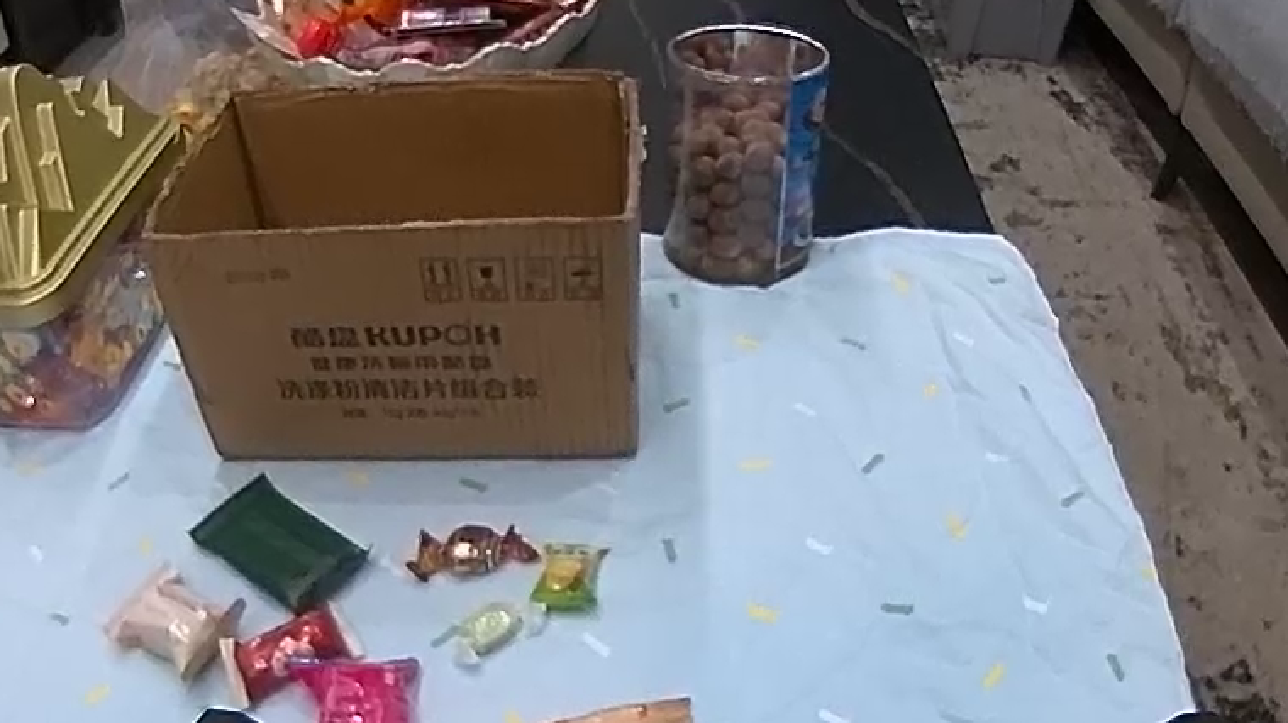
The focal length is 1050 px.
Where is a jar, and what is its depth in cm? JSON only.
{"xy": [746, 93], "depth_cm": 57.7}
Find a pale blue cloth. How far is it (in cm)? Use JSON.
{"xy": [868, 529], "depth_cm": 51.7}
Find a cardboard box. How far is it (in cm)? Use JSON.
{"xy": [407, 270], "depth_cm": 45.1}
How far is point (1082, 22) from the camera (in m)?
1.911
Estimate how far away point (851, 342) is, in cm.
61.8
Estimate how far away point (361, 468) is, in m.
0.536
